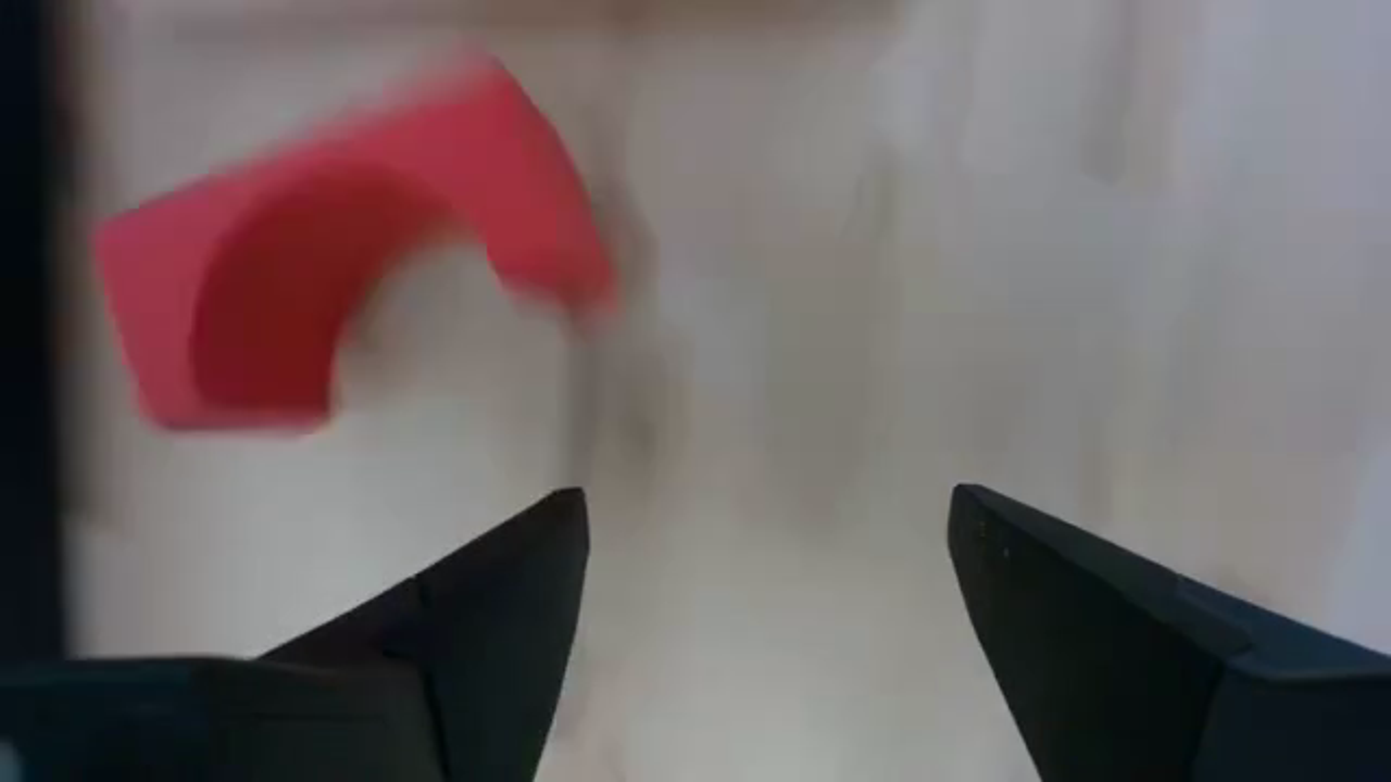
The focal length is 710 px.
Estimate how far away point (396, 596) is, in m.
0.071
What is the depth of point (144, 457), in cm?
13.7
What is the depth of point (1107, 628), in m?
0.070
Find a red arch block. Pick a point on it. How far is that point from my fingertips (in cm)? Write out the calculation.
Where the fingertips would meet: at (767, 521), depth ≈ 11.0 cm
Red arch block: at (248, 259), depth ≈ 10.9 cm
Forward = object depth - fingertip depth = 10.9 - 11.0 = -0.1 cm
Right of the fingertips ≈ -8.1 cm
Down from the fingertips ≈ -4.1 cm
Straight-line distance = sqrt(forward^2 + right^2 + down^2) = sqrt((-0.1)^2 + (-8.1)^2 + (-4.1)^2) = 9.1 cm
